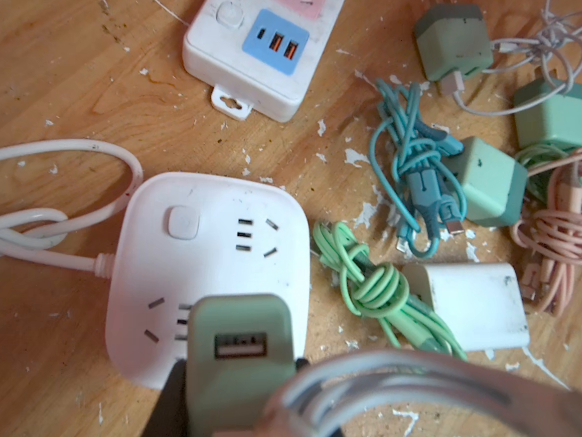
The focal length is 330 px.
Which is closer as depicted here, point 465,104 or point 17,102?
point 17,102

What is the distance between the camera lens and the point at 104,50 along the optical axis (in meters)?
0.19

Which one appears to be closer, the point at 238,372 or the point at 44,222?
the point at 238,372

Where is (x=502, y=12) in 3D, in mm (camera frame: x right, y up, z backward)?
(179, 167, -304)

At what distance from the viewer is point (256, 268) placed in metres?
0.17

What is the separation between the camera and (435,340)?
0.632 feet

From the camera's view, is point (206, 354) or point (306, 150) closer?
point (206, 354)

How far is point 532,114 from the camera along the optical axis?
0.885 ft

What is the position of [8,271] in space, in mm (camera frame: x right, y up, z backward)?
(-151, -27, -162)

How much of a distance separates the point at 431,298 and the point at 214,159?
148 millimetres

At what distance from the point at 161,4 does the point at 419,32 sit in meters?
0.19

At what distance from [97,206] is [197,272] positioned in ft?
0.24

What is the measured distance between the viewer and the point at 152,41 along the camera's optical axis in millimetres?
205

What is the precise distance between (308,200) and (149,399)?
0.459 ft

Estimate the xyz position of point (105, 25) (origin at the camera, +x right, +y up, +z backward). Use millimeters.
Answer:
(-122, 119, -197)

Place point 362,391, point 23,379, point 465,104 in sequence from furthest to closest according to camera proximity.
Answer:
point 465,104, point 23,379, point 362,391

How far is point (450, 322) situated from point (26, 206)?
24.5cm

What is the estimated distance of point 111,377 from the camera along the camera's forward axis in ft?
0.57

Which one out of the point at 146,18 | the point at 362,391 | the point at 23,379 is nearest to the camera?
the point at 362,391

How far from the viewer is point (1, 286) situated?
161 mm

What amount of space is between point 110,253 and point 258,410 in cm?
14.0

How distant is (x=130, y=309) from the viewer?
6.01 inches

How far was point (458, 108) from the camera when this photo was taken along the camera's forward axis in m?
0.27
